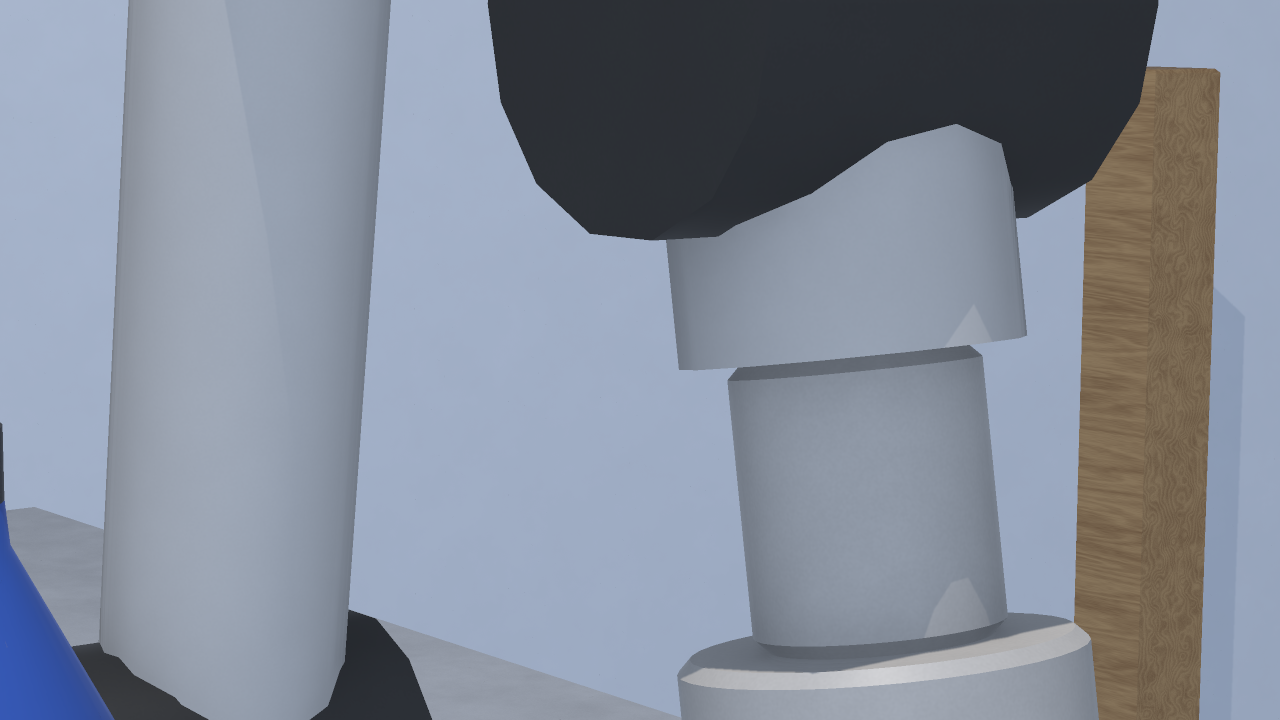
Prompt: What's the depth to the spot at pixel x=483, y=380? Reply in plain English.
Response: I'd say 9.6 ft.

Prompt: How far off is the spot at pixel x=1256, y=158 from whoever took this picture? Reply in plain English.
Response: That's 10.3 ft.

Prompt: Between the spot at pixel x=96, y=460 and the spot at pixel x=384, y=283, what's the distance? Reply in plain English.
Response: Just about 1.1 ft.

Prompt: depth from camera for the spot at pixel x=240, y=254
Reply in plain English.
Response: Depth: 2.4 ft.

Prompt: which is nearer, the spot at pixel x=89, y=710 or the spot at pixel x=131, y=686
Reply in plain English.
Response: The spot at pixel x=89, y=710 is nearer.

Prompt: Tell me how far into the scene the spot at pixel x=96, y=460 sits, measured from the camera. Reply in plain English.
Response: Its depth is about 9.3 ft.

